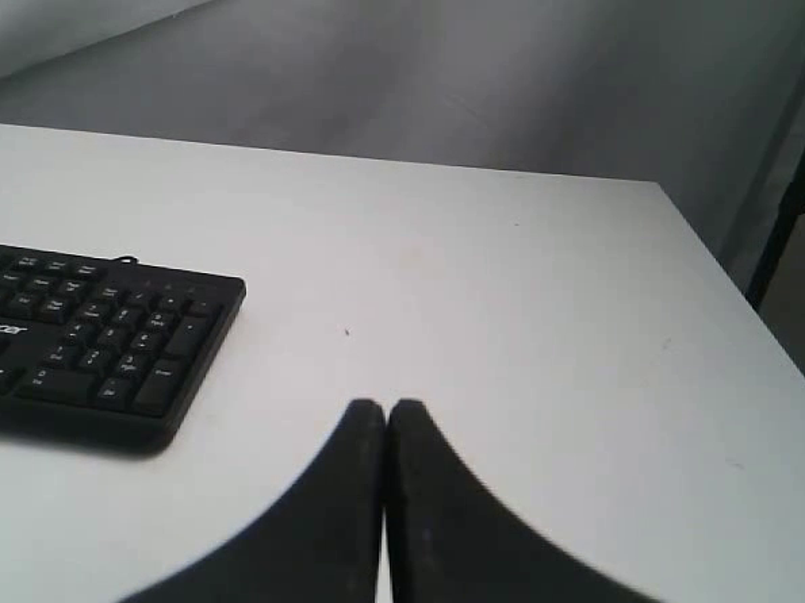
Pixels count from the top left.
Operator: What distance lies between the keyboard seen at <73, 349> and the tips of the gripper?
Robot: about 0.295 m
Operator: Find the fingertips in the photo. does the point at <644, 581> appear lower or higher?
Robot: lower
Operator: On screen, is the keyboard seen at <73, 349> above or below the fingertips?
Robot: above
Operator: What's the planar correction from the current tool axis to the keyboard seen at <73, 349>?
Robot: left: 0.164 m, then down: 0.080 m
